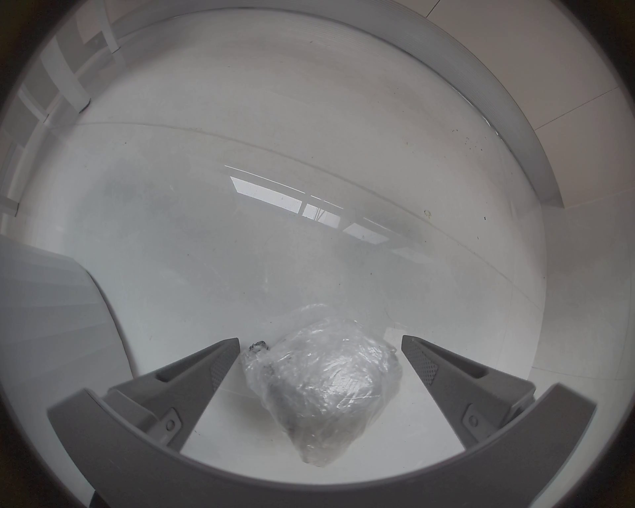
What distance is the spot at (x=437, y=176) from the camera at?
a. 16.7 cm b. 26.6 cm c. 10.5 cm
a. 16.7 cm
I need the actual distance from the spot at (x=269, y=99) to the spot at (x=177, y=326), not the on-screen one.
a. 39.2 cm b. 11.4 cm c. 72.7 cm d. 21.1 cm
d. 21.1 cm
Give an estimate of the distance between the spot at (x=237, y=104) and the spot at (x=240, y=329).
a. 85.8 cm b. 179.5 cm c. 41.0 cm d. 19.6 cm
d. 19.6 cm
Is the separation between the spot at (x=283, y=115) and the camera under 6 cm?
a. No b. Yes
a. No
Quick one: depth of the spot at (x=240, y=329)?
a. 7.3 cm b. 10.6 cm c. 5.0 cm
b. 10.6 cm
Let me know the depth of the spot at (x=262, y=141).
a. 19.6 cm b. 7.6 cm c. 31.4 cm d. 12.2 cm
d. 12.2 cm
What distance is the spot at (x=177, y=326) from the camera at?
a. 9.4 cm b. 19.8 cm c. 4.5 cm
a. 9.4 cm
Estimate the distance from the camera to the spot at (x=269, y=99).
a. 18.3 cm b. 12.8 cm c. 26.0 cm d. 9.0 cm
b. 12.8 cm
